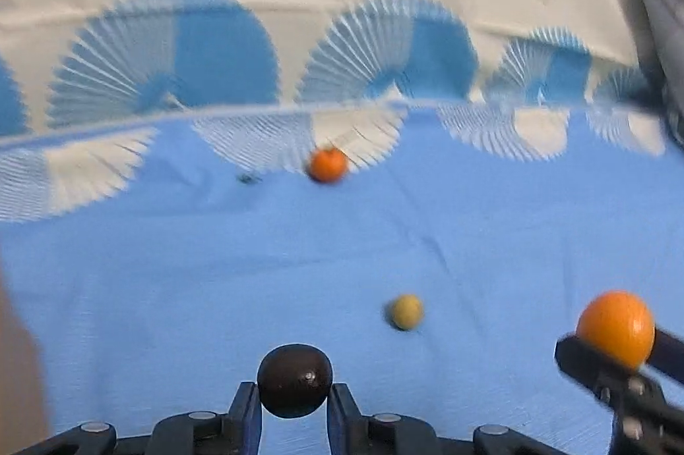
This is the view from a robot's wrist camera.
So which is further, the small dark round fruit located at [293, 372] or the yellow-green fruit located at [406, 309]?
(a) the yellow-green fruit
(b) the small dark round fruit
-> (a)
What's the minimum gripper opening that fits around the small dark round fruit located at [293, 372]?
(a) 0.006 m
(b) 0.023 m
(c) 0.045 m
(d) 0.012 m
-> (b)
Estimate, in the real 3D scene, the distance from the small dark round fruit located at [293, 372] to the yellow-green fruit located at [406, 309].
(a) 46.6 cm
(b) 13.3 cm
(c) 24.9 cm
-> (c)
